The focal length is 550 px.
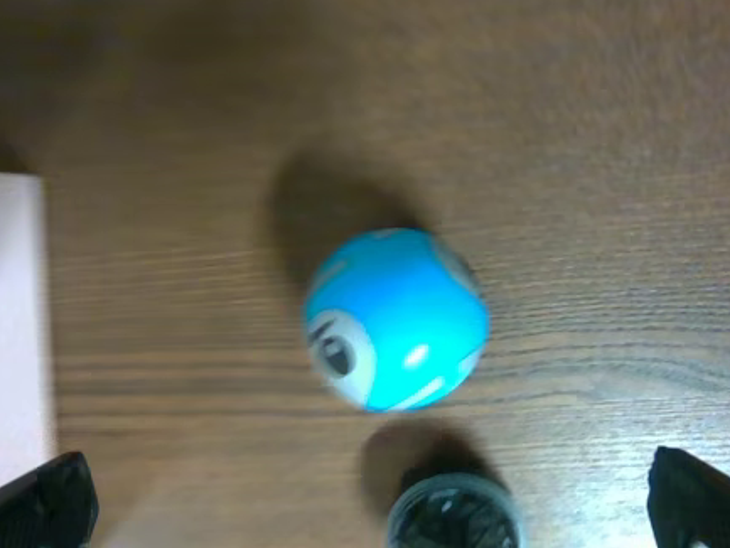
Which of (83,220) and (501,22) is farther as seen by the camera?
(83,220)

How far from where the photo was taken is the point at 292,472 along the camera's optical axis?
22.6 cm

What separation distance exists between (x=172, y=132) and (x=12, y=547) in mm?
168

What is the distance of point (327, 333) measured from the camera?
16.3 centimetres

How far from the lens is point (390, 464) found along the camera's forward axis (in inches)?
8.73

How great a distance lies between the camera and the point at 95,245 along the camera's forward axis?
0.221 m

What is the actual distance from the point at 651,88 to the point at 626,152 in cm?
2.4

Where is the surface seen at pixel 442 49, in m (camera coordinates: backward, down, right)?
(-0.202, -0.082, 0.028)

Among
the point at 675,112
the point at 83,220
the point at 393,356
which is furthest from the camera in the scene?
the point at 83,220

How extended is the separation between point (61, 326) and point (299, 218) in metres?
0.111

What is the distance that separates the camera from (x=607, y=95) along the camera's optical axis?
199 mm

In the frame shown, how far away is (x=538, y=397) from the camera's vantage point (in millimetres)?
214

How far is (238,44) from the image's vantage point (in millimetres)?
207

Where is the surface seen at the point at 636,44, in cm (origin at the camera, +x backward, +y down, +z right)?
(-19.6, -8.2, 9.7)

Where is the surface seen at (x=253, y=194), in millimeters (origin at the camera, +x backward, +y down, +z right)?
(-213, -31, -43)

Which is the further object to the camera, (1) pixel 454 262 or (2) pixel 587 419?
(2) pixel 587 419

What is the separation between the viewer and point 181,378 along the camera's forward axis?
225mm

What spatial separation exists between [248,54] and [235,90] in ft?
0.046

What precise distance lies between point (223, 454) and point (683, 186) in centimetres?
20.8

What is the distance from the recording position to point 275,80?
8.18 inches

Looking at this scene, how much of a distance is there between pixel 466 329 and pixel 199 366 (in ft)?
0.383

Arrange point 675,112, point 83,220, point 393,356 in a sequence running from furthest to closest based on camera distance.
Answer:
point 83,220 > point 675,112 > point 393,356

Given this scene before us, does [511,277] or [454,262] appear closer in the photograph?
[454,262]
